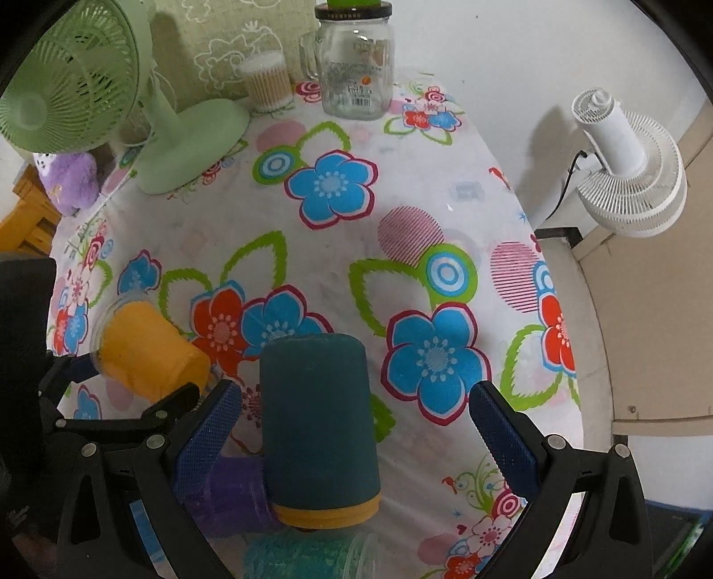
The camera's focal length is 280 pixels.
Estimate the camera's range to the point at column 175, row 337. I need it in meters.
0.160 meters

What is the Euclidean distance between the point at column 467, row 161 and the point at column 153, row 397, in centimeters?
33.9 centimeters

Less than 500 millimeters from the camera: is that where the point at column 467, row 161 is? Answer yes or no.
yes

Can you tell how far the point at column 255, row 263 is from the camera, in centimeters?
21.4 centimeters

